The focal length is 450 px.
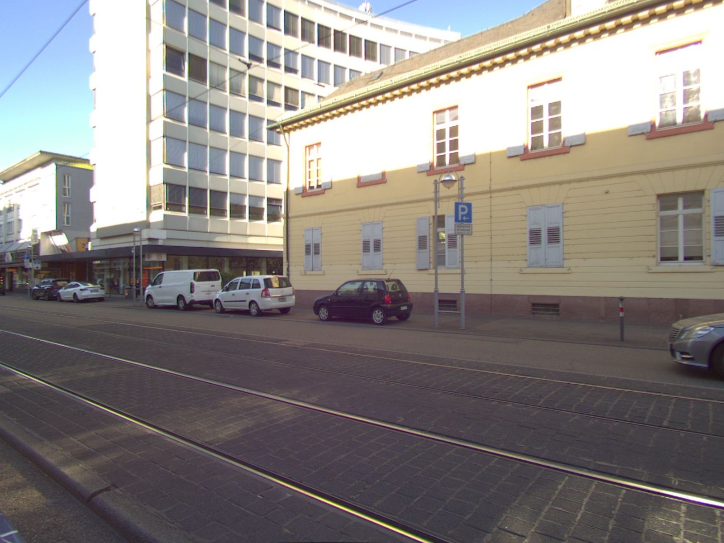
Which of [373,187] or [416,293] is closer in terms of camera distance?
[416,293]

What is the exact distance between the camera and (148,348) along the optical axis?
9.14m

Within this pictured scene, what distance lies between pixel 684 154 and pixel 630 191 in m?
1.53

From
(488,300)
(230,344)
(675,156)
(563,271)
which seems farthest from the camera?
(488,300)

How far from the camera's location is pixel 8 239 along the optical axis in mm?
53367

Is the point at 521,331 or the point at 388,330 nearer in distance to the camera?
the point at 521,331

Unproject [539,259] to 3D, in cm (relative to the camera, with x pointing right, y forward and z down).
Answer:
(586, 1546, -39)

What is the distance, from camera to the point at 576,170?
14793mm

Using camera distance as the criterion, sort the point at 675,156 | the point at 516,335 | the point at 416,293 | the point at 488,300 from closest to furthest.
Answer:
the point at 516,335, the point at 675,156, the point at 488,300, the point at 416,293

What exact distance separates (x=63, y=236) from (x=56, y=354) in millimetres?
42625

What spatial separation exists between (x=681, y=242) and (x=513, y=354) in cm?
758

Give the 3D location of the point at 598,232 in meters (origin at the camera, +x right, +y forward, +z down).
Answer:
(7.25, 14.43, -1.18)

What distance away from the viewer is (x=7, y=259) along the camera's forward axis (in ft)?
158

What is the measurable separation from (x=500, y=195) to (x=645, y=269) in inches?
193

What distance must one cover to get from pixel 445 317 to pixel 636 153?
24.7ft

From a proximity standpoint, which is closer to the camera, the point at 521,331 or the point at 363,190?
the point at 521,331

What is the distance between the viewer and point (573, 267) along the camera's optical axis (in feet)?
48.7

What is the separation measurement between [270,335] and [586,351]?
7.60 m

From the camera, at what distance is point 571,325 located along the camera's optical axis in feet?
44.8

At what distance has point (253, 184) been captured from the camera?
3646 centimetres

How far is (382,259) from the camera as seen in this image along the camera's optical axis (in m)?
19.2

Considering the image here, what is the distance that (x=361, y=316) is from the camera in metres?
14.9

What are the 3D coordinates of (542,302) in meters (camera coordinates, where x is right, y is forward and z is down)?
(5.94, 15.37, 1.01)
